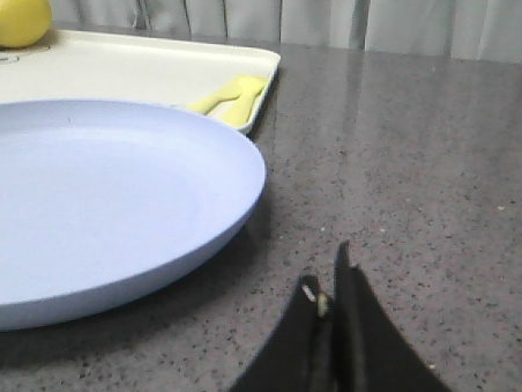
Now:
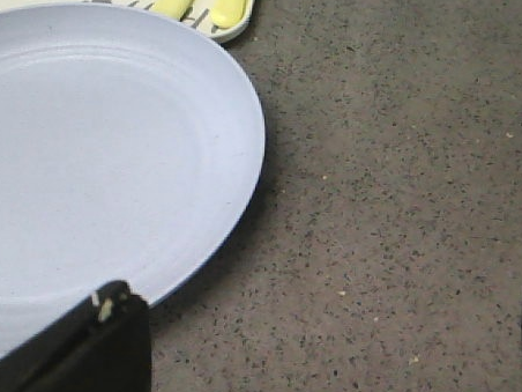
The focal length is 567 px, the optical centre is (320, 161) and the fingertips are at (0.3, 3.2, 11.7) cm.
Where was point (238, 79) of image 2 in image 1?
[246, 147]
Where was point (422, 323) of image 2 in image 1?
[434, 338]
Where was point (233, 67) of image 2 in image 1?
[243, 140]
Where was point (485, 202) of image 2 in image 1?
[486, 251]
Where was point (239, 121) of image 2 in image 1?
[240, 174]
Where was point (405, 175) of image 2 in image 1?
[403, 230]
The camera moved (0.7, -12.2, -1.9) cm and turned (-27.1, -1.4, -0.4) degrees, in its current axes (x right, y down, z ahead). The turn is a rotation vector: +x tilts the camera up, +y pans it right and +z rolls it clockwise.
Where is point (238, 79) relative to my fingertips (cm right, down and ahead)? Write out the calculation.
Match in image 1: (246, 147)
Lens distortion: small
Corrected for the turn = (246, 147) rotated by (27.1, 1.4, 0.4) degrees = (252, -147)
Shift in y = -147 − 79 = -226 px
Pixels from centre = -147 − 161 = -308 px
Depth = (focal length × move down − pixels from centre × move ahead) ÷ shift = (567 × (-12.2) − (-308) × (-1.9)) ÷ (-226) = (-6917.4 − 585.2) ÷ (-226) = -7502.6 ÷ (-226) = 33.2 cm
Right of the camera = (x − centre x) × depth ÷ focal length = (238 − 320) × 33.2 ÷ 567 = -4.8 cm
Down from the camera = (y − centre y) × depth ÷ focal length = (79 − 161) × 33.2 ÷ 567 = -4.8 cm
From the fingertips = (right, down, depth) − fingertips = (-4.8, -4.8, 33.2) − (0.3, 3.2, 11.7) = (-5.1, -8.0, 21.5) cm
Between the fingers? no
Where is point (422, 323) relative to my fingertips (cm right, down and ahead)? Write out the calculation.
Match in image 1: (434, 338)
Lens distortion: small
Corrected for the turn = (434, 338) rotated by (27.1, 1.4, 0.4) degrees = (445, 64)
Shift in y = 64 − 323 = -259 px
Pixels from centre = 64 − 161 = -97 px
Depth = (focal length × move down − pixels from centre × move ahead) ÷ shift = (567 × (-12.2) − (-97) × (-1.9)) ÷ (-259) = (-6917.4 − 184.3) ÷ (-259) = -7101.7 ÷ (-259) = 27.4 cm
Right of the camera = (x − centre x) × depth ÷ focal length = (422 − 320) × 27.4 ÷ 567 = 4.9 cm
Down from the camera = (y − centre y) × depth ÷ focal length = (323 − 161) × 27.4 ÷ 567 = 7.8 cm
From the fingertips = (right, down, depth) − fingertips = (4.9, 7.8, 27.4) − (0.3, 3.2, 11.7) = (4.6, 4.6, 15.7) cm
Between the fingers? no
